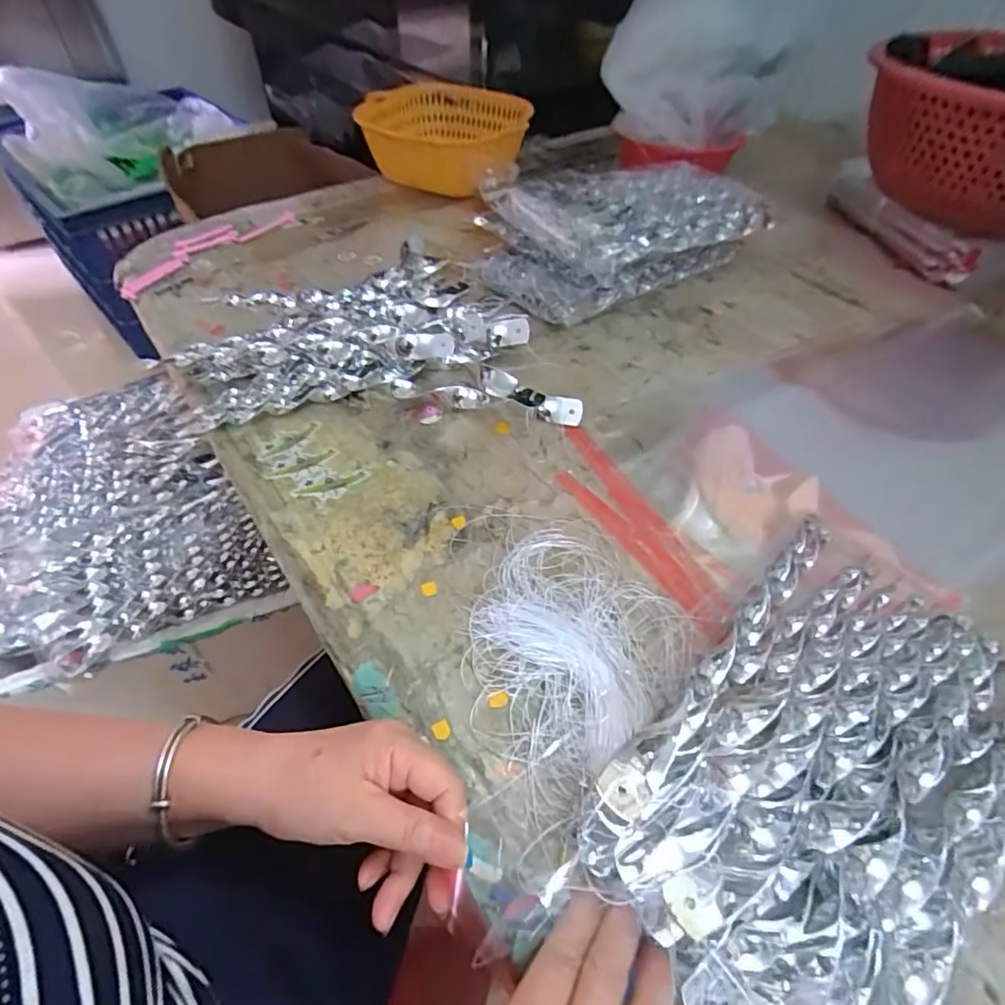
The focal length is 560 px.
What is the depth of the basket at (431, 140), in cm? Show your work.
Endpoints: (353, 116), (520, 150)
Physical size ≈ 25.5 cm
Apparent size = √((520 - 353)² + (150 - 116)²) = 170 px
Depth = focal length · physical size / apparent size = 560 · 25.5 / 170 = 84.0 cm
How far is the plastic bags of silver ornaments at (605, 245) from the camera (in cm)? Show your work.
Endpoints: (480, 273), (768, 210)
Physical size ≈ 35.0 cm
Apparent size = √((768 - 480)² + (273 - 210)²) = 295 px
Depth = focal length · physical size / apparent size = 560 · 35.0 / 295 = 66.4 cm
